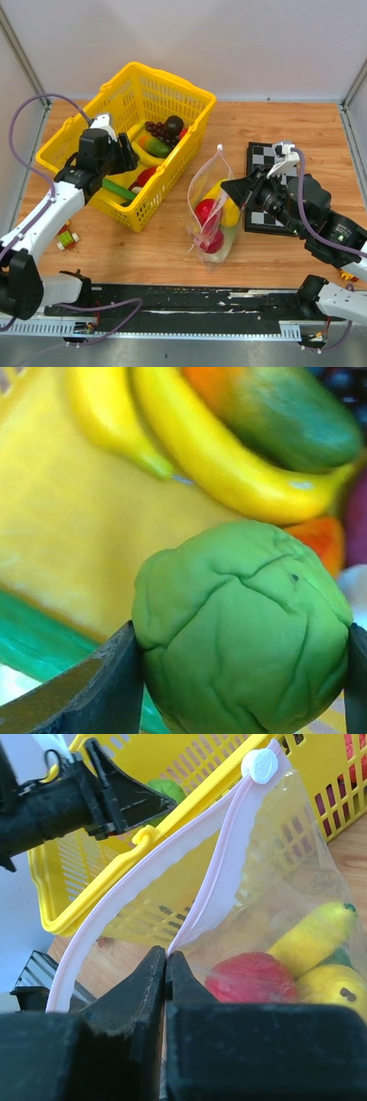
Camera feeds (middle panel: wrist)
Width-wise, the green lettuce near (241,631) comes in at 58 mm.
The distance between the lens and the green lettuce near (241,631) is 118 mm.
